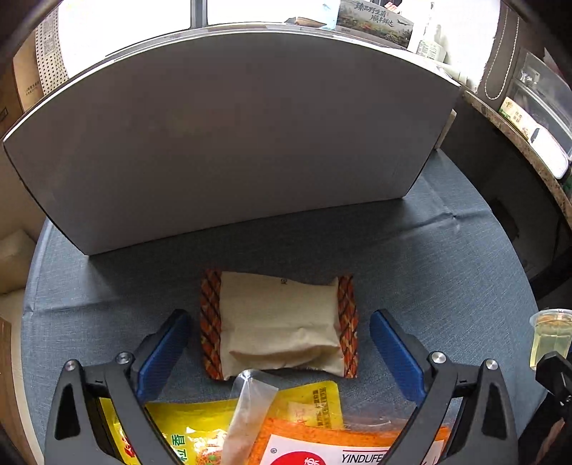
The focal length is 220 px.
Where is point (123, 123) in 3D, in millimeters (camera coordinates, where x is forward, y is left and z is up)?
(66, 70, 55)

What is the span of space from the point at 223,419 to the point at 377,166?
17.6cm

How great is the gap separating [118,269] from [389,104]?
0.669 ft

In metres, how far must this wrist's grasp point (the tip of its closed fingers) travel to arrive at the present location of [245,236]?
0.05

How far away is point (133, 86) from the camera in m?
0.06

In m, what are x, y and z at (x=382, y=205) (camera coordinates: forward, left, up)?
(0.173, -0.087, 0.037)

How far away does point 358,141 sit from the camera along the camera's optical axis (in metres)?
0.11

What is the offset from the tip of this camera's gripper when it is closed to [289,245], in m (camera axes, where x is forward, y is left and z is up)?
(0.015, -0.005, 0.036)

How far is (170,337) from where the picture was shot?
0.281ft

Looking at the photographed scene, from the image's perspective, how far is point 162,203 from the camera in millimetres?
114

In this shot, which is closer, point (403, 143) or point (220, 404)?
point (220, 404)

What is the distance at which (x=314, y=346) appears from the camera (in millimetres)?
95

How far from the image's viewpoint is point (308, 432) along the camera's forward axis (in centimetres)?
7.0

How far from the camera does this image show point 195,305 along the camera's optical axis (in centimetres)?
11.9

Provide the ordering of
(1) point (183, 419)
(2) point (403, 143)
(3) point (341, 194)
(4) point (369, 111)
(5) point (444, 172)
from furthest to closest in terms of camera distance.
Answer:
(5) point (444, 172) > (3) point (341, 194) > (2) point (403, 143) > (4) point (369, 111) > (1) point (183, 419)

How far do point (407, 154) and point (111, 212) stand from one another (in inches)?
8.00

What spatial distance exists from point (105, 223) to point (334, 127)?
0.15 m

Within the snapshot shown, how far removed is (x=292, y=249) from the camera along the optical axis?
14.4 cm

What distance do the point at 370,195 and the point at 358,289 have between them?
0.08 meters

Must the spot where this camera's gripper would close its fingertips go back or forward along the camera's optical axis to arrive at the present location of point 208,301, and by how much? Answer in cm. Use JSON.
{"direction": "back", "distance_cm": 2.1}

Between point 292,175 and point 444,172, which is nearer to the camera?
point 292,175

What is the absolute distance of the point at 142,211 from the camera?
0.11m

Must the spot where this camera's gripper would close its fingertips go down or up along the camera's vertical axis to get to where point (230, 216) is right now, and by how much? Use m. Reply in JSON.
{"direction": "up", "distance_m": 0.056}

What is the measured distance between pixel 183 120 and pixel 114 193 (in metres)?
0.06

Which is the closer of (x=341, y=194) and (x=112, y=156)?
(x=112, y=156)

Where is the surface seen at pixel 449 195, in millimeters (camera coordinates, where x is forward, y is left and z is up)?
(197, -196, 61)

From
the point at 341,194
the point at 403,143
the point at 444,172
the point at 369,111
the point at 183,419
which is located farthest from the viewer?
the point at 444,172
